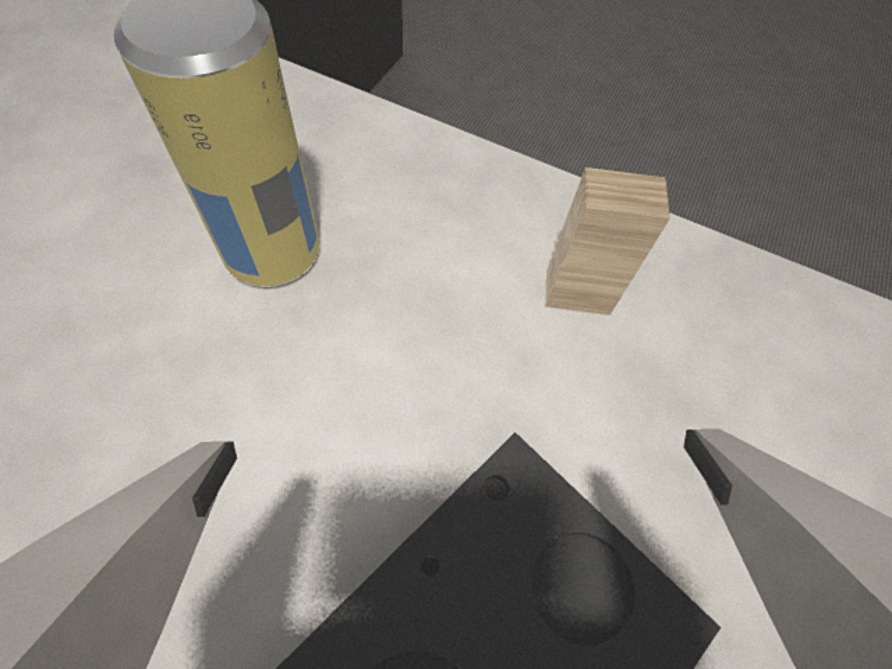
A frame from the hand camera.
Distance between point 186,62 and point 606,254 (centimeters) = 18.5
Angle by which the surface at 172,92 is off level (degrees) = 90
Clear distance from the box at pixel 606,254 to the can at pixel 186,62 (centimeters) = 12.8
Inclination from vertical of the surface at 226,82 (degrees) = 0
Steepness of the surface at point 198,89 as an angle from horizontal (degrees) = 90
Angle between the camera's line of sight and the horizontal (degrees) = 61
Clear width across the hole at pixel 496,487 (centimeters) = 1.1
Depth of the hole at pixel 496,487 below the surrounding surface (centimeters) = 0.7
